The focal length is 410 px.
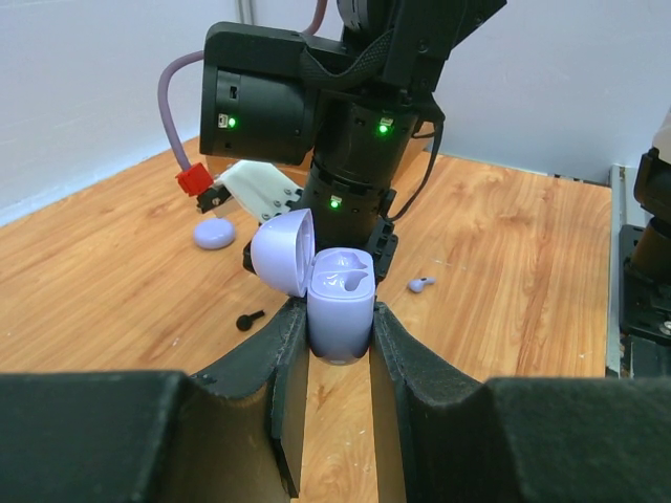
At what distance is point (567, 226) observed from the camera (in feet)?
1.73

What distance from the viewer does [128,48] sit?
2.125 feet

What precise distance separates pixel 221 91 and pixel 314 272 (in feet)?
0.41

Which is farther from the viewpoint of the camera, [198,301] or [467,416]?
[198,301]

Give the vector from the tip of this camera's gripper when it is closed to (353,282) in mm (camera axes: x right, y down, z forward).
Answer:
(4, -10, -22)

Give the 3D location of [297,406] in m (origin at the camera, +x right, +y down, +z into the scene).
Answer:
(-0.011, 0.038, 0.102)

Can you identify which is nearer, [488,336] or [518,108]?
[488,336]

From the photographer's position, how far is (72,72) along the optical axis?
0.59 m

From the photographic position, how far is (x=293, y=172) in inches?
21.36

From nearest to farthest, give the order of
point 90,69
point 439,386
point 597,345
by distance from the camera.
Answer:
point 439,386
point 597,345
point 90,69

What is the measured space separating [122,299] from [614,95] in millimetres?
744

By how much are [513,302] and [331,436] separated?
0.23 metres

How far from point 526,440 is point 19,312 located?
20.06 inches

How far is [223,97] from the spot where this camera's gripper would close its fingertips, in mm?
126

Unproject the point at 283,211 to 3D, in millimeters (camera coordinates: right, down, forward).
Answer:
(-43, -32, 299)

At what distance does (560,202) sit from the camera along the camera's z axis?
576 millimetres

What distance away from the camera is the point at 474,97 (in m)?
0.72

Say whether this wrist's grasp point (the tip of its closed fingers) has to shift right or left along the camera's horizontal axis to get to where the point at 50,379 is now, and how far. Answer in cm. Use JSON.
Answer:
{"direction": "left", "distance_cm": 2.4}

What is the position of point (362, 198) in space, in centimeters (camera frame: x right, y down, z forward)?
(1.3, -3.5, 25.8)

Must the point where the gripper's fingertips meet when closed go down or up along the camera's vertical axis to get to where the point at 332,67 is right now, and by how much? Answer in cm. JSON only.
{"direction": "up", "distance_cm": 11.5}

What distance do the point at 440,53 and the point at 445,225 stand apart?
0.35 meters

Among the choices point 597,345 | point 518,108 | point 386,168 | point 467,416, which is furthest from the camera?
point 518,108

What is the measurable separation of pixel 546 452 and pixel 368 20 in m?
0.21

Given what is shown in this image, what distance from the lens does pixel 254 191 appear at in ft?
0.98

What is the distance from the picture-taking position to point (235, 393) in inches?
2.51

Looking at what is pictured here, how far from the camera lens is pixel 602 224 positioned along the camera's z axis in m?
0.53

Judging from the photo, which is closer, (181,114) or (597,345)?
(597,345)
